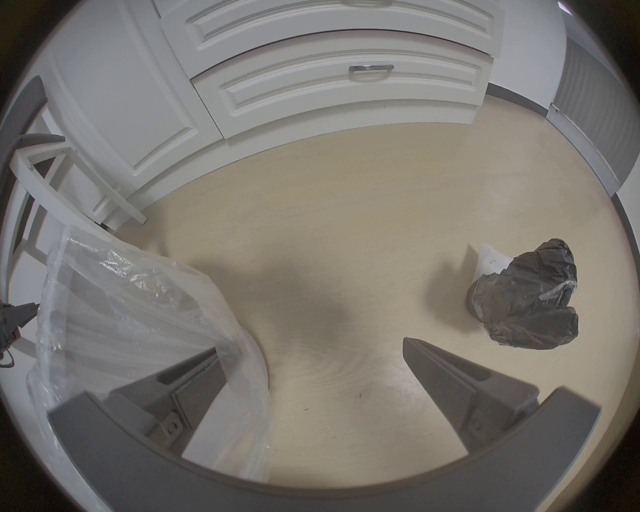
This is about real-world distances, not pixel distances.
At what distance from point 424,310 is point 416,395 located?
0.377 feet

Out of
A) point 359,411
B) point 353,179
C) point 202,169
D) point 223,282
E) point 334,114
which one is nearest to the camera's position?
point 359,411

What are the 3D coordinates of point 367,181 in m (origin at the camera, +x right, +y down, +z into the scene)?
(0.094, -0.151, 0.325)

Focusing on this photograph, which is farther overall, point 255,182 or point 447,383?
point 255,182

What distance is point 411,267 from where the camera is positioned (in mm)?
239

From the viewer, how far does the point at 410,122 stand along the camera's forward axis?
0.408 m

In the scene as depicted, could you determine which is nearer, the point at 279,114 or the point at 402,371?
the point at 402,371

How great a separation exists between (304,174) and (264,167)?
0.126 m

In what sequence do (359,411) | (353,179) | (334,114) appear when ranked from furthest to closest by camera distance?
1. (334,114)
2. (353,179)
3. (359,411)

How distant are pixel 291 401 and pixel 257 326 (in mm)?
119

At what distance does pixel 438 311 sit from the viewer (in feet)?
0.674

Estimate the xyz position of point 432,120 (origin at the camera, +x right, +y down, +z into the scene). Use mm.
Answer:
(353, -427, 397)

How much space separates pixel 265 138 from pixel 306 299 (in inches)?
17.57

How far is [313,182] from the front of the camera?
1.148ft

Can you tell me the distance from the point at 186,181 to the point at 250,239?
0.419 meters

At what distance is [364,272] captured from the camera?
249 mm

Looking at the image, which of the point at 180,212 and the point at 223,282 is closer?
the point at 223,282

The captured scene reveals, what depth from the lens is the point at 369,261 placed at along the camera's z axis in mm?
255

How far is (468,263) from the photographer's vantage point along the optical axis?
0.730 ft

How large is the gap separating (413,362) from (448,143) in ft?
1.800

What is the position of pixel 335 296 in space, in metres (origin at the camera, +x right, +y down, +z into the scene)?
(0.022, 0.056, 0.242)

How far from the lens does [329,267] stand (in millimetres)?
261

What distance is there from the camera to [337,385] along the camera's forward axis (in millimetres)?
190
